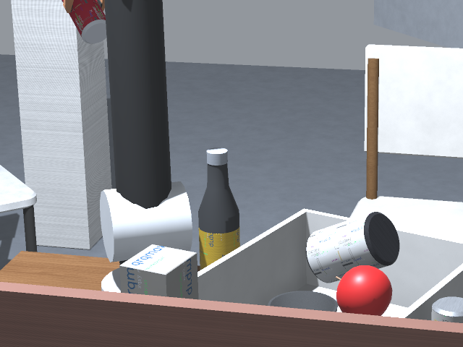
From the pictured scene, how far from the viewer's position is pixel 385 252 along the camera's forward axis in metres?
1.75

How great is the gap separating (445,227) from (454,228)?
0.02m

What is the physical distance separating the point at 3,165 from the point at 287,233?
3.31m

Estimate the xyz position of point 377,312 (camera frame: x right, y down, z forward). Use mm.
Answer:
(190, 180, 1712)

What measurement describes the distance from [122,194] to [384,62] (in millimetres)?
1449

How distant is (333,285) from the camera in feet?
6.50

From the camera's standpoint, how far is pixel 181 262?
1551 mm

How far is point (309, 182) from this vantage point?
482.3 centimetres

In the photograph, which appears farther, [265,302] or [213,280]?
[265,302]

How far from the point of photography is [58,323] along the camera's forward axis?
4.192 feet

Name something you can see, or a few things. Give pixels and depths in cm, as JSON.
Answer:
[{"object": "bottle", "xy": [218, 212], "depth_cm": 189.9}]

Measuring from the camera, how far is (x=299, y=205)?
4597 mm

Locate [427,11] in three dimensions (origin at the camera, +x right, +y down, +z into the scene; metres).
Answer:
(1.015, -0.835, 6.823)

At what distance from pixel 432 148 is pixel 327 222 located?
4.387 ft

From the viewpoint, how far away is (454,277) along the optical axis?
172.8cm

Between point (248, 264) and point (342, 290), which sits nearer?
point (342, 290)

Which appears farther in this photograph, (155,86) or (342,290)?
(155,86)

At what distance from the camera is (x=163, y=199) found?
1.89m
